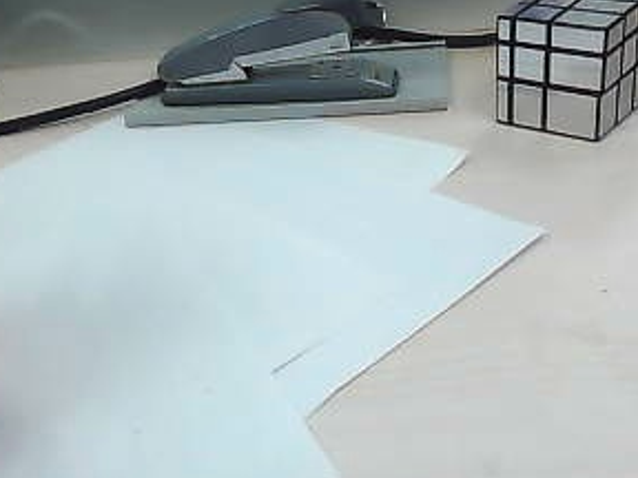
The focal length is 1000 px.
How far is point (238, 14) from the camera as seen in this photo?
657 mm

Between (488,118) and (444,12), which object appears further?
(444,12)

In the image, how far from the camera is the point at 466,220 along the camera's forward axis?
0.443 m

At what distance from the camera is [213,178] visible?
505 millimetres

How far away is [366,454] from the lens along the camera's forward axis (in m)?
0.321

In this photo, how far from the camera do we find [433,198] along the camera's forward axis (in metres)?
0.464

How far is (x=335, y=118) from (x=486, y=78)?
9.6cm

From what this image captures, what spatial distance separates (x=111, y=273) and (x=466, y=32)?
1.058ft

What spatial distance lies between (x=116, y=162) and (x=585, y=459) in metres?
0.312

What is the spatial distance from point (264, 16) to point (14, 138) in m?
0.157

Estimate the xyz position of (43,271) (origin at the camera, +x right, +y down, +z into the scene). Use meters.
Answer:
(-0.121, 0.014, 0.443)

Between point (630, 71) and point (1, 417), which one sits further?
point (630, 71)

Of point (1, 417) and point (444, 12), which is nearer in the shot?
point (1, 417)

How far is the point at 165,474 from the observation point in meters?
0.323

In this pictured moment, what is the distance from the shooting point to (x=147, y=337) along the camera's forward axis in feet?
1.282

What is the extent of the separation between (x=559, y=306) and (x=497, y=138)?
5.97 inches

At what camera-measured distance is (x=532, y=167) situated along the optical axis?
0.481 m

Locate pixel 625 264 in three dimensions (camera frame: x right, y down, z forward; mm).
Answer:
(123, 10, 401)

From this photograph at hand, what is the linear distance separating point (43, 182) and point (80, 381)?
0.180 metres

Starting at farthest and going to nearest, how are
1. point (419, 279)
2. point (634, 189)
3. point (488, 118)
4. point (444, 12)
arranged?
1. point (444, 12)
2. point (488, 118)
3. point (634, 189)
4. point (419, 279)

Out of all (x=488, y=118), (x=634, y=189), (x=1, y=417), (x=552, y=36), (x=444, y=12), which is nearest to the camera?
(x=1, y=417)

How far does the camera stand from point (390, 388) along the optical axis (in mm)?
349

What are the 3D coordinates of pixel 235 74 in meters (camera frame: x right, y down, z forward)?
(-0.047, -0.094, 0.575)
